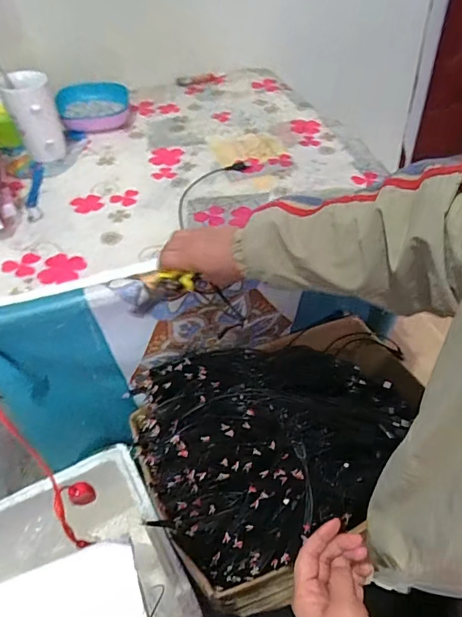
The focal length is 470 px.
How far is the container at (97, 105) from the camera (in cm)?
90.9
